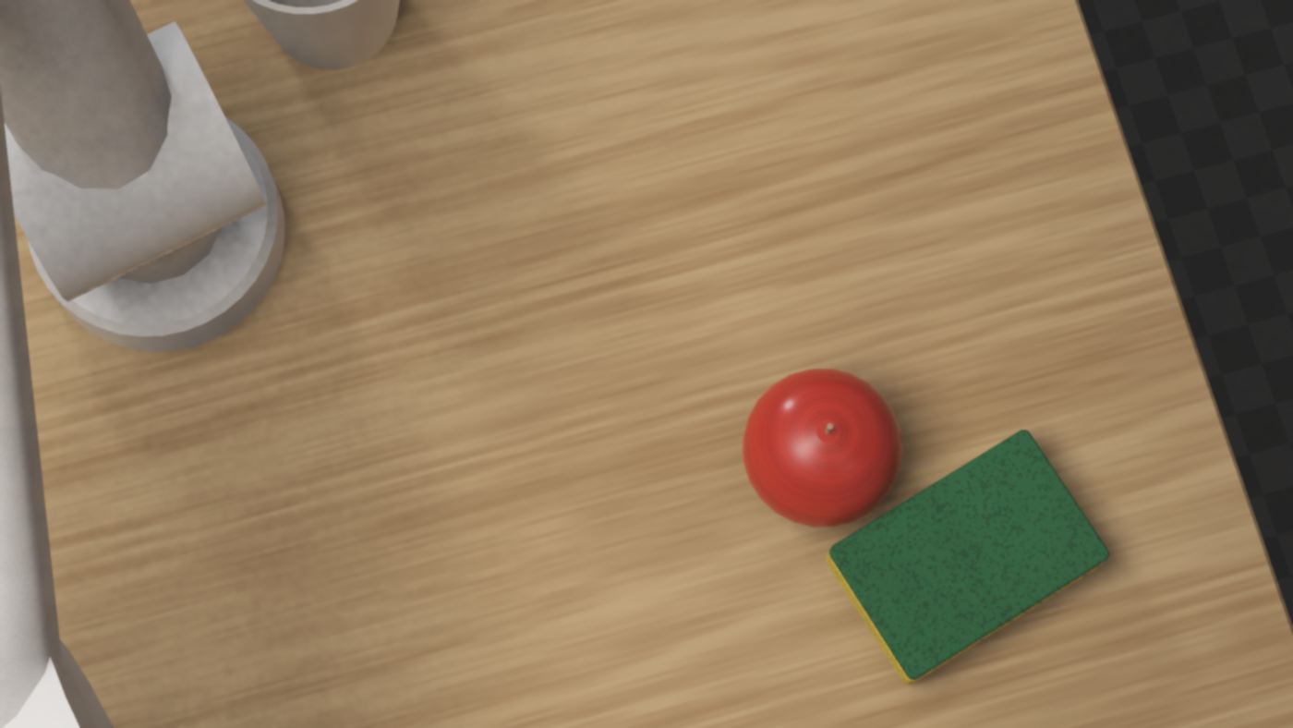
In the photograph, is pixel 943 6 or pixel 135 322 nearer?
pixel 135 322

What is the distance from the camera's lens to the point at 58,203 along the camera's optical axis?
102.0 cm

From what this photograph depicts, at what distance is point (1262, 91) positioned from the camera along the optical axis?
2024 mm

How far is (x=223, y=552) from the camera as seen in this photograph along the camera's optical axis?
113.0cm

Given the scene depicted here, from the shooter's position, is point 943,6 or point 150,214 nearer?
point 150,214

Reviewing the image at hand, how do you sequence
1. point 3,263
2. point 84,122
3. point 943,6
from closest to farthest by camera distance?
point 3,263
point 84,122
point 943,6

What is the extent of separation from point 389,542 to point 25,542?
0.285 metres

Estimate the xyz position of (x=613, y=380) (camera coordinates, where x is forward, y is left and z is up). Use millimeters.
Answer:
(1152, 15, -7)

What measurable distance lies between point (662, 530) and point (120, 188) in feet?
0.938

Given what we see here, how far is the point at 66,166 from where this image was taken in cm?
100.8

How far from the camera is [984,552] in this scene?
1.110m

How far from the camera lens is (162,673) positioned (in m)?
1.116

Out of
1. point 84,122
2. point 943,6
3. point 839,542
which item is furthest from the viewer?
point 943,6

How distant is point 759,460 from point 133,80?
310mm

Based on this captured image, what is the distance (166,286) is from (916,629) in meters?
0.363

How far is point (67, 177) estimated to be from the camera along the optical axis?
1.016 m

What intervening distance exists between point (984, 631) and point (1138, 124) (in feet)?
3.265

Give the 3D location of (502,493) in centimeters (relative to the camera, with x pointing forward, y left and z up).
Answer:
(113.8, 6.4, -5.8)

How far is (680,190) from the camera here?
1.174 metres

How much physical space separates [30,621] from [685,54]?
1.505ft

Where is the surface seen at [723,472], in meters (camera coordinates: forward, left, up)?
(1.142, -0.035, -0.049)

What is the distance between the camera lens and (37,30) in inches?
36.68

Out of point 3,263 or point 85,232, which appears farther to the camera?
point 85,232
